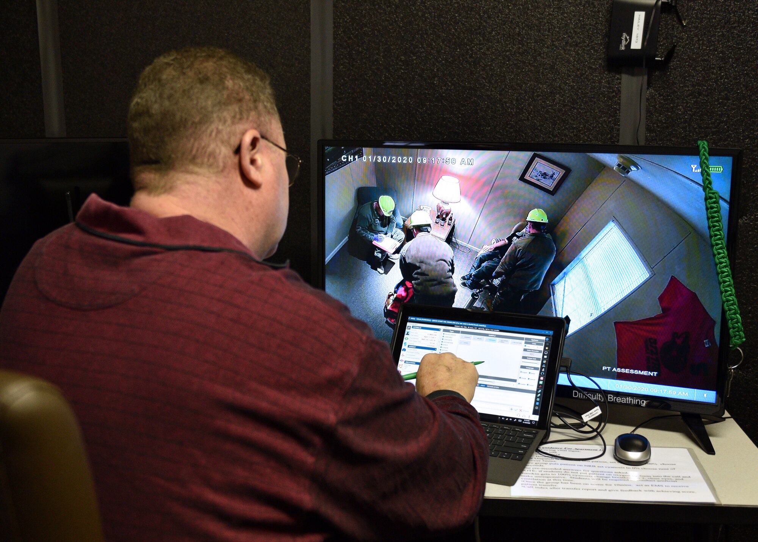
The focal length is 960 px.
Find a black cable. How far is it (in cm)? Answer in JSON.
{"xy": [680, 416], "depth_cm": 157.4}
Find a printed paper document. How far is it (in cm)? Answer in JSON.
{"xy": [614, 477], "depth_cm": 137.3}
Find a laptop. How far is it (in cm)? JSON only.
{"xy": [498, 375], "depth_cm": 150.3}
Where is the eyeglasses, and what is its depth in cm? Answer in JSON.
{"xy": [288, 160], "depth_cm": 135.1}
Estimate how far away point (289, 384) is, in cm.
101.2
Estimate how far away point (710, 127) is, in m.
1.664
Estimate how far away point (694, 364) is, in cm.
152.4
